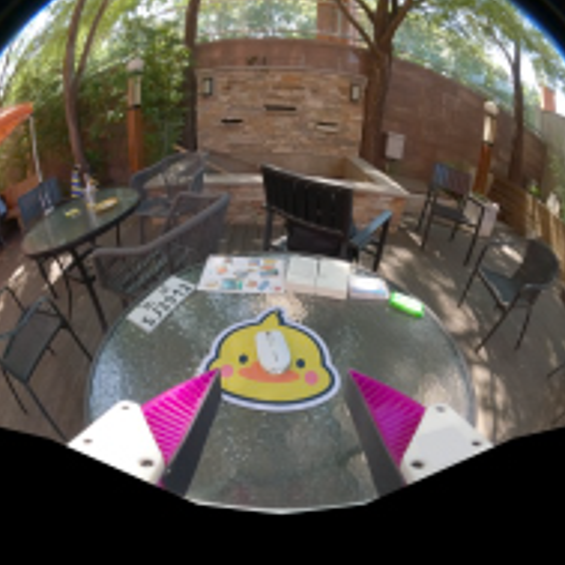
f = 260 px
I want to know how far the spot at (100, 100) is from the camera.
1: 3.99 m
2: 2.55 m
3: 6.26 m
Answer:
2
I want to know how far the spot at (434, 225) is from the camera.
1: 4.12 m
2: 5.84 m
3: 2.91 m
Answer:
3
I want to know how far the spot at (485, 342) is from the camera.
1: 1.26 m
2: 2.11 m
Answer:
1
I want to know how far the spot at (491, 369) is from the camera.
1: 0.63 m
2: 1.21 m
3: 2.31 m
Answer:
2
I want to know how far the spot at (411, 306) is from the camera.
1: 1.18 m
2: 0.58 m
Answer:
2
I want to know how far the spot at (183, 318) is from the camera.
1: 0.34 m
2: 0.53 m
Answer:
2
